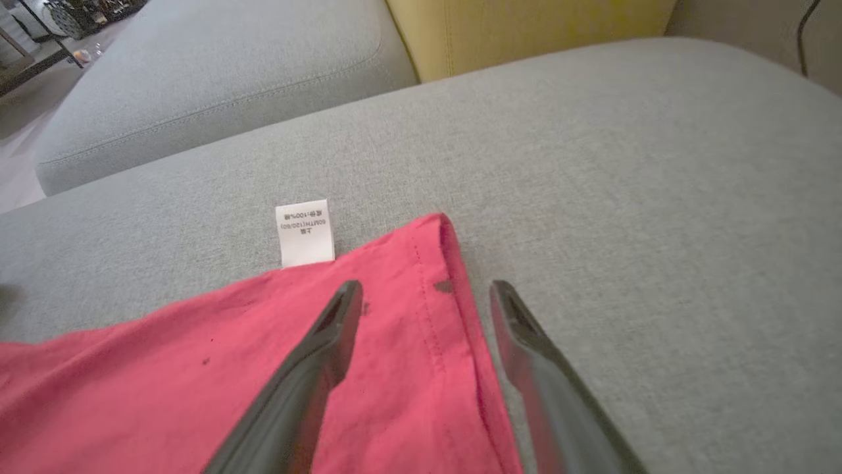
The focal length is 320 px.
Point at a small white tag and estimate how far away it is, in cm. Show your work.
Pixel: (305, 232)
Opposite edges: (300, 203), (309, 263)
Size in pixels = √((309 − 300)² + (263 − 203)²) = 61 px
Physical size ≈ 3.2 cm
Depth = focal length × physical size ÷ size in pixels = 320 × 3.2 ÷ 61 = 16.8 cm
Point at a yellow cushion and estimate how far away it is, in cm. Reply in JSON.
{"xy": [466, 35], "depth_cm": 35.2}
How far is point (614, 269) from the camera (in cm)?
15.0
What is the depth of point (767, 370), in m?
0.119
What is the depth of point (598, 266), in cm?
15.2
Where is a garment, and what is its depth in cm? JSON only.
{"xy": [127, 395], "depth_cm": 13.9}
